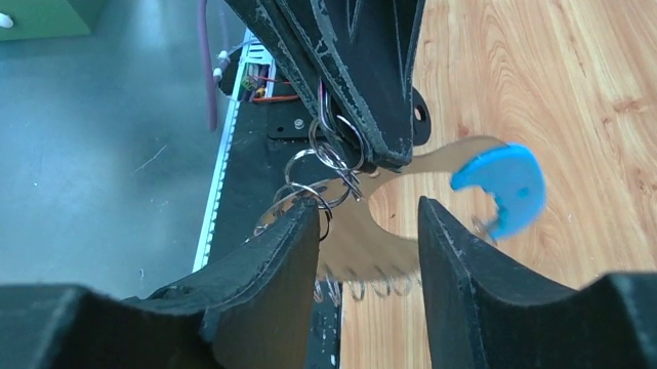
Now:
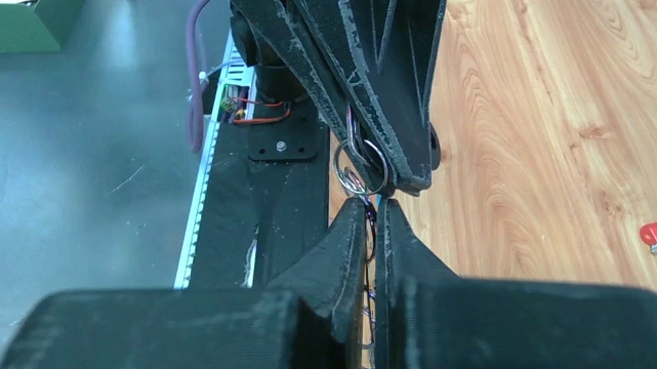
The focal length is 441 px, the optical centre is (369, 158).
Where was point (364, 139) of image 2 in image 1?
[336, 114]
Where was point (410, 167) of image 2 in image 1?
[386, 142]
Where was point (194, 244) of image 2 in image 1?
[213, 221]
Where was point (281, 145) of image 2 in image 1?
[299, 122]
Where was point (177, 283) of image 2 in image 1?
[197, 260]
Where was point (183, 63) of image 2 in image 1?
[206, 42]
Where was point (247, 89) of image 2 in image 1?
[267, 67]
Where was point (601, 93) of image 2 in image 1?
[639, 64]
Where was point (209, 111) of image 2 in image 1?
[230, 90]
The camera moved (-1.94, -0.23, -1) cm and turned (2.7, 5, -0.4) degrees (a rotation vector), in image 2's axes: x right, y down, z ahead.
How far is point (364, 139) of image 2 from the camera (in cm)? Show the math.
In image 1: (336, 114)
Lens distortion: small
Without the rotation = (336, 114) rotated by (-2.7, -5, 0.4) degrees = (297, 134)
Disparity in x = 297 - 364 = -67 px
Pixels from centre = 297 - 369 = -72 px
Depth = (focal length · move right - pixels from centre · move ahead) / disparity = (441 · (-1.94) - (-72) · (-1)) / (-67) = (-855.54 - 72) / (-67) = -927.54 / (-67) = 13.8 cm
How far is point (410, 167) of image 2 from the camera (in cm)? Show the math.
In image 1: (386, 142)
Lens distortion: small
Without the rotation = (386, 142) rotated by (-2.7, -5, 0.4) degrees = (348, 163)
Disparity in x = 348 - 410 = -62 px
Pixels from centre = 348 - 369 = -21 px
Depth = (focal length · move right - pixels from centre · move ahead) / disparity = (441 · (-1.94) - (-21) · (-1)) / (-62) = (-855.54 - 21) / (-62) = -876.54 / (-62) = 14.1 cm
